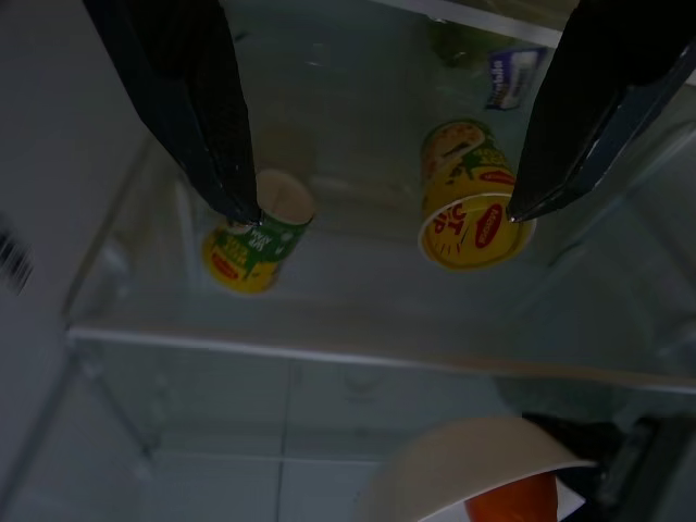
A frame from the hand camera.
the depth at the spot at pixel (202, 176) (cm)? Answer: 8.1 cm.
Which of the spot at pixel (675, 245) or the spot at pixel (223, 115) is the shorter distance from the camera? Answer: The spot at pixel (223, 115).
Tell me whether the spot at pixel (510, 214) is closer to the camera than the spot at pixel (583, 236). Answer: Yes.
How far back is the spot at pixel (560, 253) relative to the spot at pixel (268, 184), as seen by the camera (cm)? Answer: 9.8 cm.
The spot at pixel (510, 214) from the spot at pixel (223, 115), distance (cm)? Answer: 6.7 cm.
If you stretched a string from the spot at pixel (583, 236) straight to the spot at pixel (675, 245), how long would it be (cm)? Answer: 9.6 cm.
